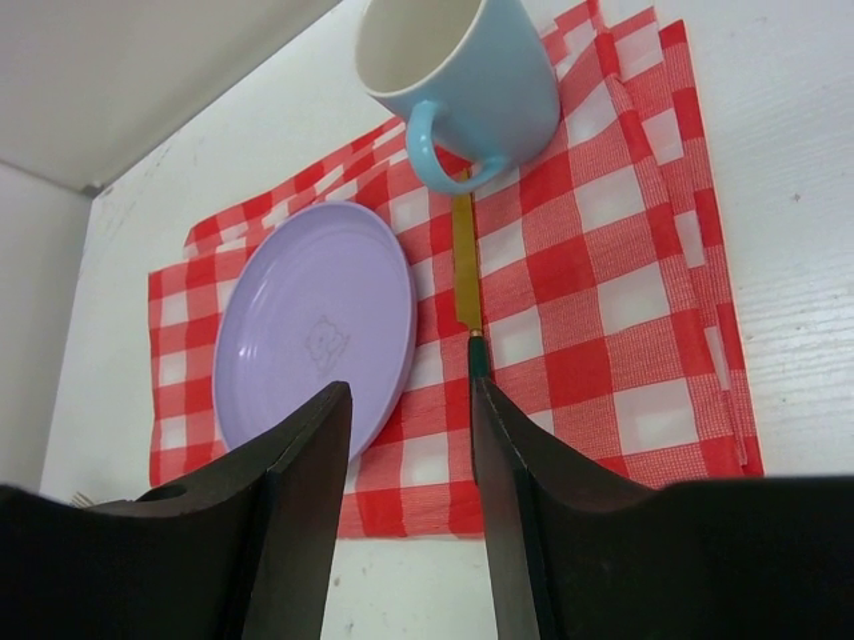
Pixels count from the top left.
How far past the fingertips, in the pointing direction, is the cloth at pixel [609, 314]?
The cloth at pixel [609, 314] is 0.084 m ahead.
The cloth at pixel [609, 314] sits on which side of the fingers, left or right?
The cloth at pixel [609, 314]? right.
